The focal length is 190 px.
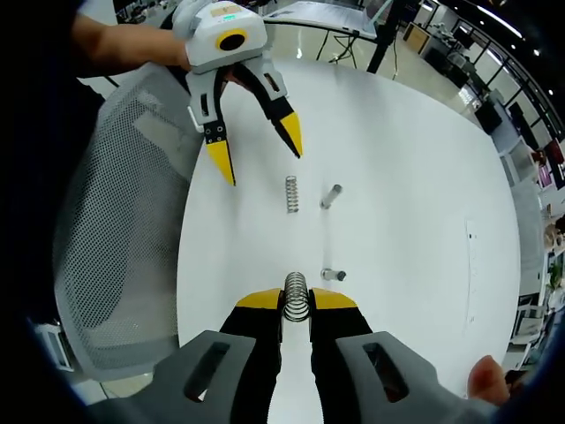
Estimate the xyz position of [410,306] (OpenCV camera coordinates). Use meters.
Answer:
(0.195, 0.155, 0.229)

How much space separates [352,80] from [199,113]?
1.393 ft

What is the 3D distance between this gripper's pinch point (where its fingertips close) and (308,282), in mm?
114

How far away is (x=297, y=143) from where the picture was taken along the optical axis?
7.49 inches

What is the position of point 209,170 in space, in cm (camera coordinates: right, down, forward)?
(-12.4, -6.1, 27.0)

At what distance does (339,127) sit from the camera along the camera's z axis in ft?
1.051

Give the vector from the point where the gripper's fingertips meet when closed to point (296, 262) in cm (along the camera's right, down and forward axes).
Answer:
(0.5, 0.7, 11.4)

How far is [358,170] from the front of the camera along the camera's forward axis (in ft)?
0.963

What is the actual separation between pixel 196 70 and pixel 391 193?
325 mm

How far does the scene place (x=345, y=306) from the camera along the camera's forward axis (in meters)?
0.082

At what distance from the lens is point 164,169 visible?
9.65 inches

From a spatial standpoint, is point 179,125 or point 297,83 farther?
point 297,83

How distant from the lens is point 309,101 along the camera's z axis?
337 mm

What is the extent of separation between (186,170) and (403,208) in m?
0.382

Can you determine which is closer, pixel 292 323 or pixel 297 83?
pixel 292 323

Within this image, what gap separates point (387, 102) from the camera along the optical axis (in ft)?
1.223

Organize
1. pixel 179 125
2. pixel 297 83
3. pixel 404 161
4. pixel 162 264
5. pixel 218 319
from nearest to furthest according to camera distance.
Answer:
pixel 218 319
pixel 162 264
pixel 179 125
pixel 404 161
pixel 297 83

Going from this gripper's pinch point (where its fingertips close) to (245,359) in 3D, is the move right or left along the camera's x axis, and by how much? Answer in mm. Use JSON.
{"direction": "left", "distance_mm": 18}

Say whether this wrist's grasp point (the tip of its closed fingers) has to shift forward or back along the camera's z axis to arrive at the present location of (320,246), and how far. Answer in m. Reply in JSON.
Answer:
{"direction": "forward", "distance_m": 0.123}

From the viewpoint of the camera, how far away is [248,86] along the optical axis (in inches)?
6.94

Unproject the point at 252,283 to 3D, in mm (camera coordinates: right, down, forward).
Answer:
(-47, 93, 226)

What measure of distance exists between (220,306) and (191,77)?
270 millimetres

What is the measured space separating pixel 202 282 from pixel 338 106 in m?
0.401

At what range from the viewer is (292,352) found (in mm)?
199

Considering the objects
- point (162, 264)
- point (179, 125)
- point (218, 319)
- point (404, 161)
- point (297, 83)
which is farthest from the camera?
point (297, 83)

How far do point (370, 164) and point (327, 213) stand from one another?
0.126m
